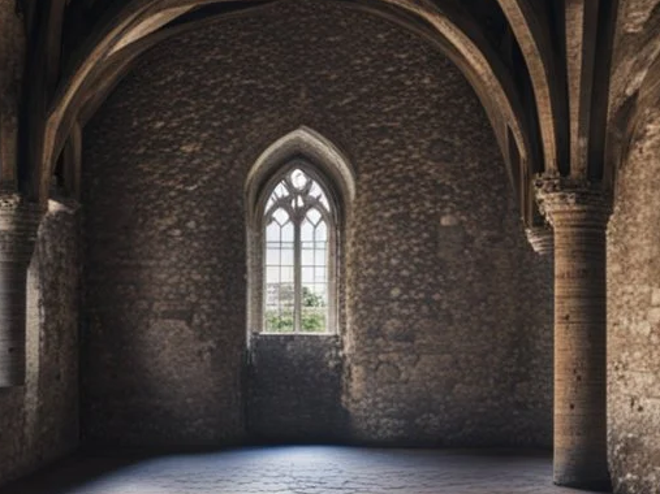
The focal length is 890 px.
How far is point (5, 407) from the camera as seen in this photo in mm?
9146

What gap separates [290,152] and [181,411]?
13.6 feet

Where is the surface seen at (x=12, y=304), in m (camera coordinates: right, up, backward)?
(-3.50, -0.64, -9.53)

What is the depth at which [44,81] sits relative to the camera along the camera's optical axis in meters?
9.61

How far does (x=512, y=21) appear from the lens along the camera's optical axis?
29.2ft

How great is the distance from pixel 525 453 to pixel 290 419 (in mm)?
3222

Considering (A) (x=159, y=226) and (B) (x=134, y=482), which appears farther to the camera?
(A) (x=159, y=226)

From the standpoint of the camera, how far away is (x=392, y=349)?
1264cm

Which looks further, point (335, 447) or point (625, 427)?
point (335, 447)

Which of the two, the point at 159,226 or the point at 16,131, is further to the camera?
the point at 159,226

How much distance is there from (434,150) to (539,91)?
3.69 metres

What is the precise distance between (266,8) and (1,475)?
23.8ft

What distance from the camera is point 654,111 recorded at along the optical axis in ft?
29.2

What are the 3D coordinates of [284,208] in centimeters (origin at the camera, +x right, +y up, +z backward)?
(-72, 59, -1347)

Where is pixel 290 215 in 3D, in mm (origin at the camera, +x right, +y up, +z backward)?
(-618, 486, -13468)

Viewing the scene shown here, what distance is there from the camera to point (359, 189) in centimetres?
1278

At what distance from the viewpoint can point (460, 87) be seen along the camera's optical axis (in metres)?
12.8

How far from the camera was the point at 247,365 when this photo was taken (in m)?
12.8

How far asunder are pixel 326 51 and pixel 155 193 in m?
3.18

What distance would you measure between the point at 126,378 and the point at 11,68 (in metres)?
4.77

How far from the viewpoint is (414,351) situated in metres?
12.6
